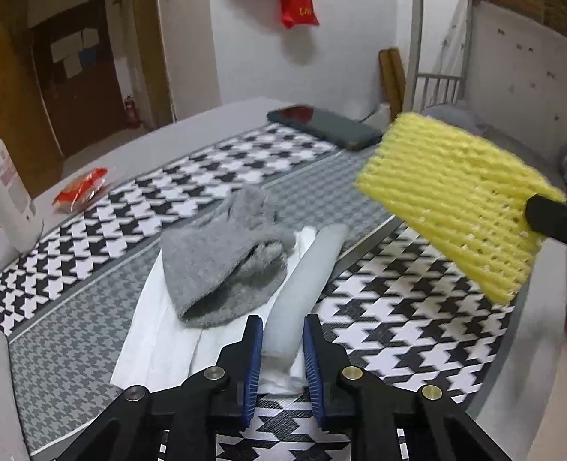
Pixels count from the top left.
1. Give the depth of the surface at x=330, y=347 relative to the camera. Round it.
approx. 10 cm
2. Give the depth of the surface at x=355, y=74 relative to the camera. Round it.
approx. 161 cm
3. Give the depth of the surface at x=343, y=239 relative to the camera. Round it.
approx. 18 cm
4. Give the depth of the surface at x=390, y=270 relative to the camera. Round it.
approx. 17 cm
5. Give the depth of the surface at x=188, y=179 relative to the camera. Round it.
approx. 26 cm
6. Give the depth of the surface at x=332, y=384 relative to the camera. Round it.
approx. 8 cm
